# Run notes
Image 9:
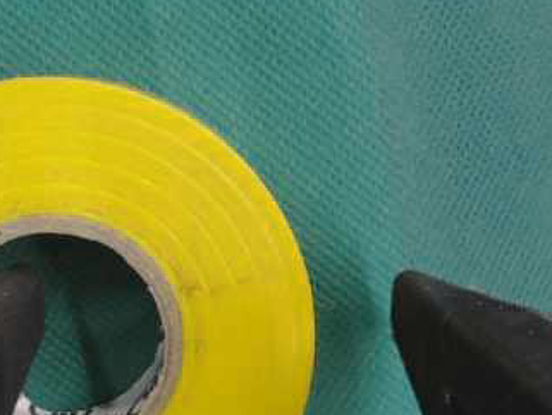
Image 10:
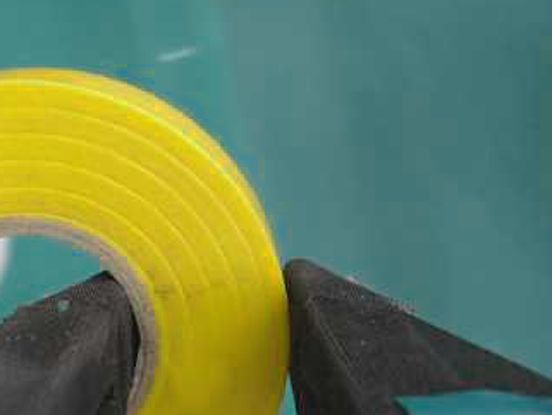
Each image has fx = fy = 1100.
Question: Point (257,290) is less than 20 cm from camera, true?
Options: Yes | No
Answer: Yes

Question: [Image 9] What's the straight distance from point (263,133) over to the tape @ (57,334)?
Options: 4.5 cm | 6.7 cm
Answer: 4.5 cm

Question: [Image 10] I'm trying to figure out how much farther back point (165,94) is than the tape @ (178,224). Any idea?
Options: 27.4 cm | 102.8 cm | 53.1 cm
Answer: 27.4 cm

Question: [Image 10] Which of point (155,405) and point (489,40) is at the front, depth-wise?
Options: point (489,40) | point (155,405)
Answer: point (155,405)

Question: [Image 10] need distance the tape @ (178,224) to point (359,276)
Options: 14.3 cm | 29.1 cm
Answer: 29.1 cm

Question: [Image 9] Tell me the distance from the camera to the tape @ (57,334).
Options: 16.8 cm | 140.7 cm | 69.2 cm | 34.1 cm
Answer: 16.8 cm

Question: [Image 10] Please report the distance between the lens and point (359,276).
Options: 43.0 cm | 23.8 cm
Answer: 43.0 cm

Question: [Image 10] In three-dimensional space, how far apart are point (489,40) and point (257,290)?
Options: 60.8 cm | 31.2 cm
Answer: 31.2 cm

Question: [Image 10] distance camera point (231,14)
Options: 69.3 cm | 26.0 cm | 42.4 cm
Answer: 42.4 cm

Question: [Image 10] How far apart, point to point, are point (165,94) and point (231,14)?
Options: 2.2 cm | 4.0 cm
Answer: 4.0 cm

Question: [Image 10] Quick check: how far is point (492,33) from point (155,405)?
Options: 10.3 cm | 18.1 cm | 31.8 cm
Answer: 31.8 cm

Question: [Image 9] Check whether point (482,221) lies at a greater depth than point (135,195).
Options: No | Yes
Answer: Yes

